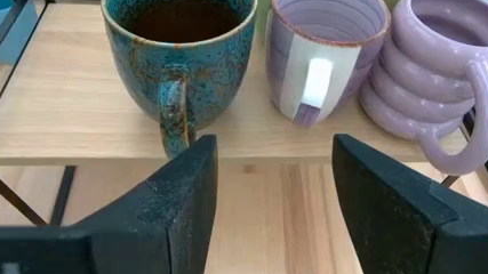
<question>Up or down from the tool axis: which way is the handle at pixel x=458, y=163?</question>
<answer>Down.</answer>
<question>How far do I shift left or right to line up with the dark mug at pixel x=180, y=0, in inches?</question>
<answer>Left 2.4 in.</answer>
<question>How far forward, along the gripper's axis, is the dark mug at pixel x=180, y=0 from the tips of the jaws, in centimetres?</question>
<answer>About 18.6 cm.</answer>
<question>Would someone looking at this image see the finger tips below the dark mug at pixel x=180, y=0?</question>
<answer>Yes.</answer>
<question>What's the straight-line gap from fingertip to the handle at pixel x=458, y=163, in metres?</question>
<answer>About 0.200 m.</answer>
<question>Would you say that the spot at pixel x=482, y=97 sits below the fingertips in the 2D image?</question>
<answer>No.</answer>
